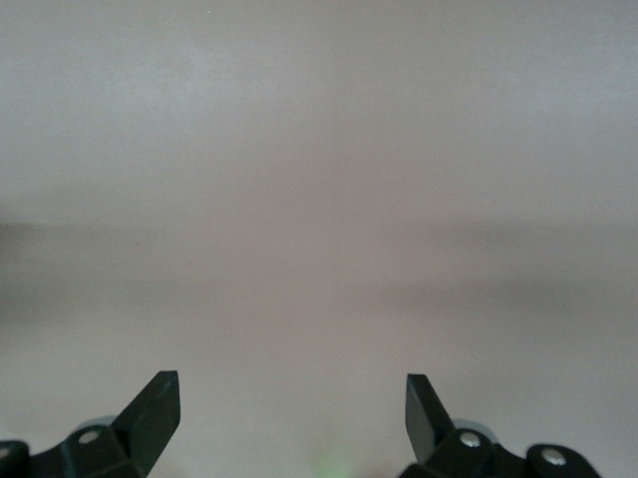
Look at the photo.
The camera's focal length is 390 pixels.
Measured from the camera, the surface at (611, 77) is 0.443 m away.
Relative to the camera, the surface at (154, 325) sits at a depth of 0.564 m.
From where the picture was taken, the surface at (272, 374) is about 0.575 m away.
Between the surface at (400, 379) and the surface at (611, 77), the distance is 0.468 m.
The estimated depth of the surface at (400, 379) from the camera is 0.564 m.
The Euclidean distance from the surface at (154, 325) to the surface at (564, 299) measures 0.579 m.
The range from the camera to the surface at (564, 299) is 0.518 m.
